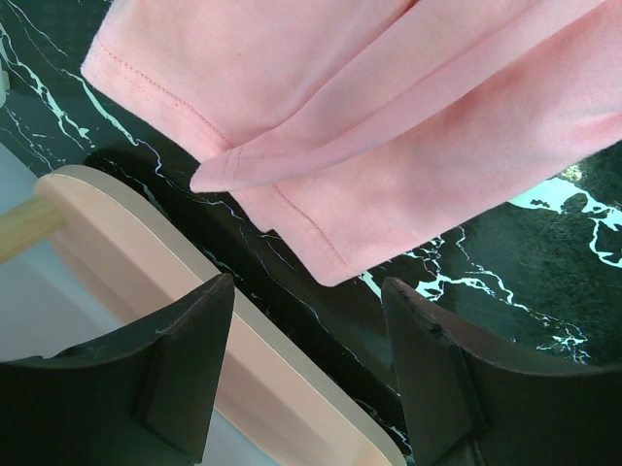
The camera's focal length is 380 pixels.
does the pink cloth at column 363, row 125 fall within 0.1 m of gripper tips
Return a boolean.
True
